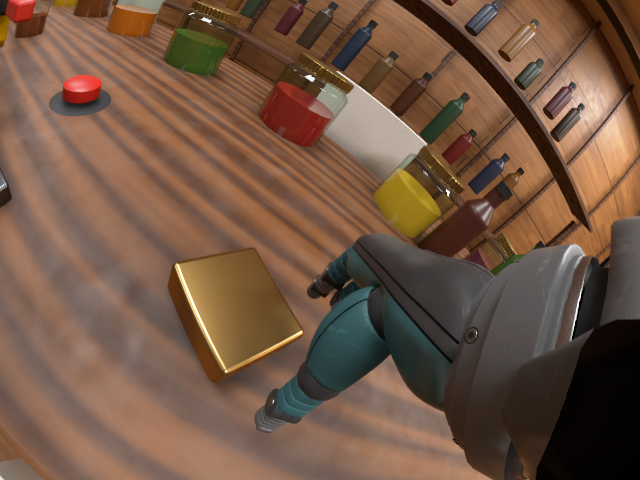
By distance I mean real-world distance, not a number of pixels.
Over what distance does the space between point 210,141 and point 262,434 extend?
1.238ft

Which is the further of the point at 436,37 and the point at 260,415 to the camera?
the point at 436,37

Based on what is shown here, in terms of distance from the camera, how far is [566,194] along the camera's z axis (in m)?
1.169

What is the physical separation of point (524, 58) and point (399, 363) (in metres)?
2.463

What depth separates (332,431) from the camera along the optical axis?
0.183 meters

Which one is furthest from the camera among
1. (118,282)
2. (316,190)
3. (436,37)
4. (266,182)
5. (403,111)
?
(436,37)

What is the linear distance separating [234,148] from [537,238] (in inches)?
114.25

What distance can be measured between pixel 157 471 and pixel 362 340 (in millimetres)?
167

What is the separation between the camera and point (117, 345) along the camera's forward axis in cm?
12.9

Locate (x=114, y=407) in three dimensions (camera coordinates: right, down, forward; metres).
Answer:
(-0.136, 0.111, 0.101)

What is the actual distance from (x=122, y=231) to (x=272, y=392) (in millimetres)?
189

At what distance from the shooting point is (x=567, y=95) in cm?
74.9

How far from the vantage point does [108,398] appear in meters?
0.102

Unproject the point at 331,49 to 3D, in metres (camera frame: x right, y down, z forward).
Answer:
(0.087, -1.444, 1.537)

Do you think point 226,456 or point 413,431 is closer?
point 226,456

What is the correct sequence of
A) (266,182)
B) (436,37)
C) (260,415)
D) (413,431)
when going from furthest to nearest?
(436,37) → (266,182) → (413,431) → (260,415)

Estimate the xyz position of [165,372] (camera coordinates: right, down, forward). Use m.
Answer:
(-0.112, 0.096, 0.141)

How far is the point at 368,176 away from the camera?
66.0cm

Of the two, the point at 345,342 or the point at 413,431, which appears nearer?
the point at 345,342

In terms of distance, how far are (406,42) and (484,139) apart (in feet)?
3.289

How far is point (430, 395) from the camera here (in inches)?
2.15

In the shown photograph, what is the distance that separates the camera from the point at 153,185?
232mm

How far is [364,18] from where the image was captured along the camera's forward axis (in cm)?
138.9
